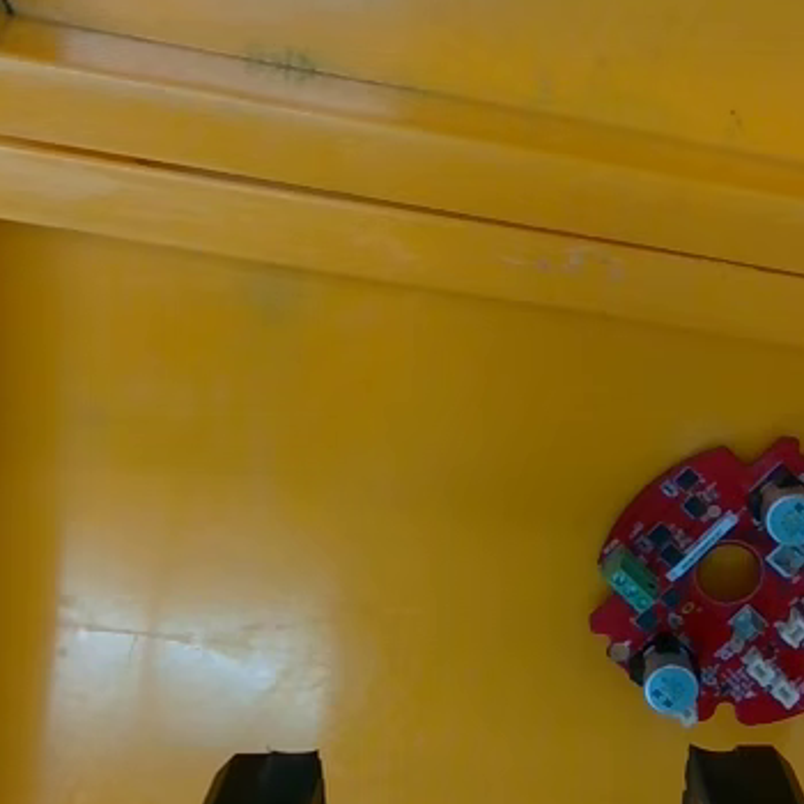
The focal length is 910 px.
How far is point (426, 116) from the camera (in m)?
0.229
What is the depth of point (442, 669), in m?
0.289
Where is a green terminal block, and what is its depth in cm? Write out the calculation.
Pixel: (623, 570)
Endpoints: (607, 557), (653, 602)
Apparent span = sqrt((653 - 607)^2 + (602 - 557)^2) = 64 px
True span: about 1.9 cm
Distance from the camera = focal length * true span / apparent span = 910 * 1.9 / 64 = 27.0 cm
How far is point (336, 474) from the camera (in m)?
0.265
